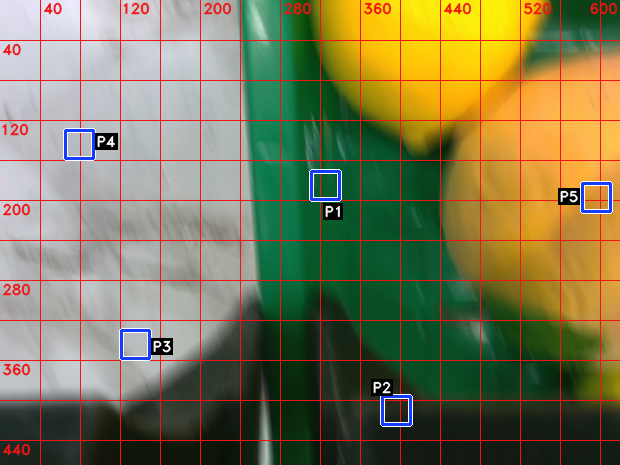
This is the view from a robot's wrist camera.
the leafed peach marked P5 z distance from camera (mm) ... 107
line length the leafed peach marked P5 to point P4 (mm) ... 167
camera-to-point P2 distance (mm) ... 33
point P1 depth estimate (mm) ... 160
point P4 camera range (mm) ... 190
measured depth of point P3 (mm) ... 201
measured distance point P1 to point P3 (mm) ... 101
